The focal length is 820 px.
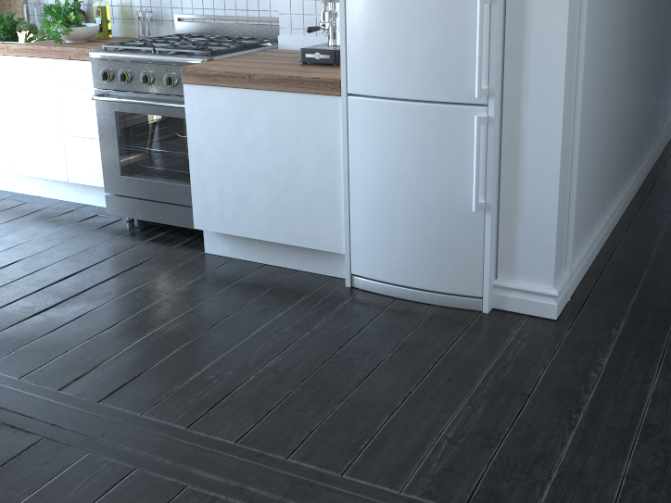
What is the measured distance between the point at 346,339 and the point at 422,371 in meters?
0.36

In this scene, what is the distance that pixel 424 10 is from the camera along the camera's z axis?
285 cm

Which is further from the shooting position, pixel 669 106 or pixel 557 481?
pixel 669 106

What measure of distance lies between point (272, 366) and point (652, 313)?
147 cm

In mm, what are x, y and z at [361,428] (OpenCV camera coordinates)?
(80, 520, 2467)

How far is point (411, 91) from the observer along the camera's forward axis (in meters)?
2.98

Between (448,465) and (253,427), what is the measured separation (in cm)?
60

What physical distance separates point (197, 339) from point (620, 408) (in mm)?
1483

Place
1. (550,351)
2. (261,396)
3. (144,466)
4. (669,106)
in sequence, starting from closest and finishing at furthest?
1. (144,466)
2. (261,396)
3. (550,351)
4. (669,106)

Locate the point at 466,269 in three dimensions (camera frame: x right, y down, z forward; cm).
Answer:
(51, 7, 313)

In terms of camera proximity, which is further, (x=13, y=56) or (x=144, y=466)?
(x=13, y=56)

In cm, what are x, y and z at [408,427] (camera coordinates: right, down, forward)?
(22, 52, 246)

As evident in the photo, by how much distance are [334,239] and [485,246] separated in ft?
2.18

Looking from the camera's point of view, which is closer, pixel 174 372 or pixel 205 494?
pixel 205 494

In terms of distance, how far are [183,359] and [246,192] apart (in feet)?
2.99

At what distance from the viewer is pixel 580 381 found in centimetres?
266

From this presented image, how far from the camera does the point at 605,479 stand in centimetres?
220

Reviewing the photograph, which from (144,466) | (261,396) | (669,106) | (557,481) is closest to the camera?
(557,481)

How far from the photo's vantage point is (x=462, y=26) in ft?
9.24

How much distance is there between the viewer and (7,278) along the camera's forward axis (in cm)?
365

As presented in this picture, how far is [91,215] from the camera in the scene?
4447 millimetres

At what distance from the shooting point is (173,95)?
3.81 m

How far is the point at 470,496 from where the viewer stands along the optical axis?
2164 millimetres
